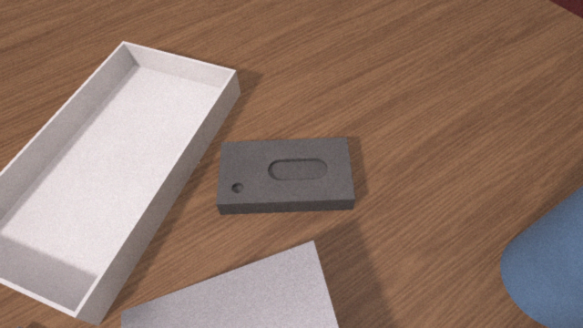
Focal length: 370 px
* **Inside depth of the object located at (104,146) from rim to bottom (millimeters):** 24 millimetres
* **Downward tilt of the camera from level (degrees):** 57°
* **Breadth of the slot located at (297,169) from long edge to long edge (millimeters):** 17 millimetres
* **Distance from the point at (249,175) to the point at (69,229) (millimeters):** 126 millimetres
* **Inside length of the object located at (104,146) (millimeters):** 192 millimetres
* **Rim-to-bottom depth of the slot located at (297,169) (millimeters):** 4 millimetres
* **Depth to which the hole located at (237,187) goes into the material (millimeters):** 4 millimetres
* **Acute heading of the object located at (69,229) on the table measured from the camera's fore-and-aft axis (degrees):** 23°
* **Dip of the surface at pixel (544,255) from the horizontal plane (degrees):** 90°
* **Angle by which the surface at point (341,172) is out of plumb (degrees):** 90°
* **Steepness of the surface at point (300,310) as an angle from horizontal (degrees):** 19°
